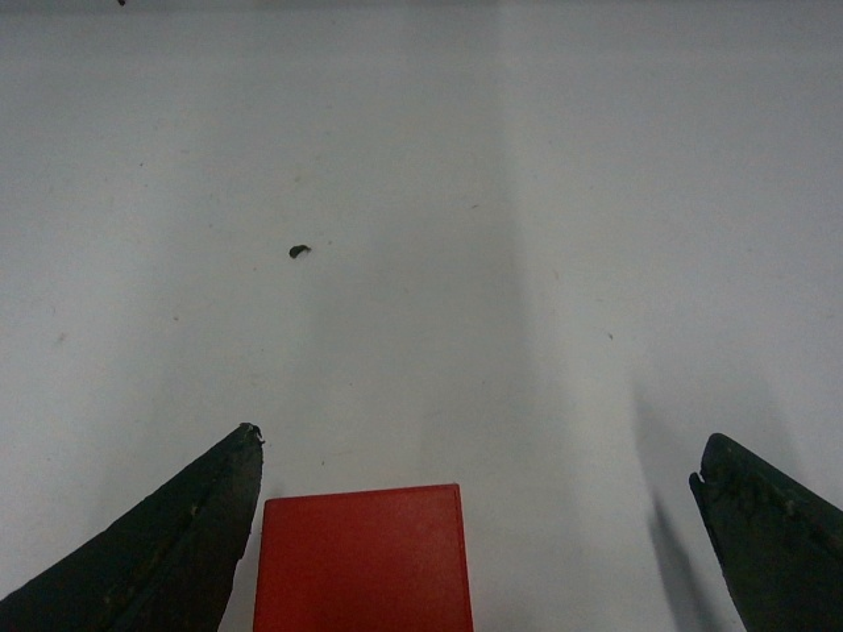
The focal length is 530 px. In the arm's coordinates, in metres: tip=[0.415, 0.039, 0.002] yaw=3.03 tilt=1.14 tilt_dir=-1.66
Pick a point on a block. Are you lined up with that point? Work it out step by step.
Block: pixel (362, 560)
Going straight down, the gripper lands at: (476, 493)
Gap right in the image ≈ -0.020 m
Gap up in the image ≈ -0.021 m
Image right, in the arm's axes = (cos(yaw), sin(yaw)) = (cos(3.03), sin(3.03)) = (-0.994, 0.111)
Image up, in the arm's axes = (-sin(yaw), cos(yaw)) = (-0.111, -0.994)
Move = gap right · image right + gap up · image up = -0.020 · (-0.994, 0.111) + (-0.021) · (-0.111, -0.994) = (0.022, 0.019) m
Goal = tip + move = (0.415, 0.039) + (0.022, 0.019) = (0.437, 0.058) m
Distance to move = √(0.022² + 0.019²) = 0.029 m
Lined up (within 0.02 m)? 0.029 ≥ 0.02, so no
